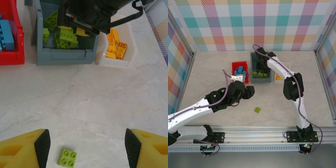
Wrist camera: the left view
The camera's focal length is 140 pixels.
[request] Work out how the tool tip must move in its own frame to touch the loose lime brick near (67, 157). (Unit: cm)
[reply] Left: 4.0 centimetres, down: 19.1 centimetres and forward: 12.2 centimetres.
